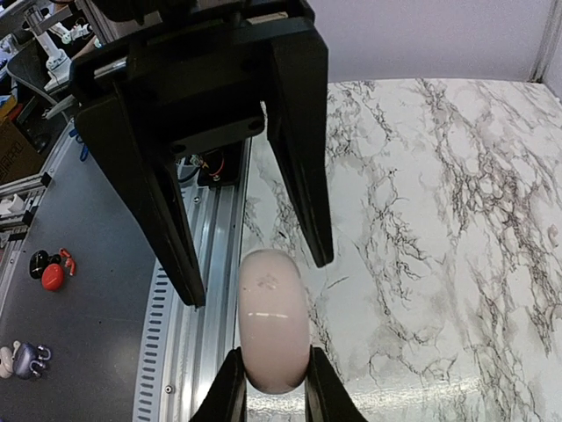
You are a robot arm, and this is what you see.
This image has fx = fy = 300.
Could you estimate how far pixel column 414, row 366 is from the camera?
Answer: 27.2 centimetres.
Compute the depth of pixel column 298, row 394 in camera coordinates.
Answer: 28.0 centimetres.
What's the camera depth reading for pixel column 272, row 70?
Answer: 9.8 centimetres.
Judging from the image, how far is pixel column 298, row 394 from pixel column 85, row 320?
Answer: 32.1 centimetres.
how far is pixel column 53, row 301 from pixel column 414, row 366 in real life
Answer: 53.7 centimetres.
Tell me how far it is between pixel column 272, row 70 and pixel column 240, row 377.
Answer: 9.9 centimetres.
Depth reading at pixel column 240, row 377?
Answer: 8.0 centimetres.
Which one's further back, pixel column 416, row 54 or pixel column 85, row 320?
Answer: Pixel column 416, row 54.
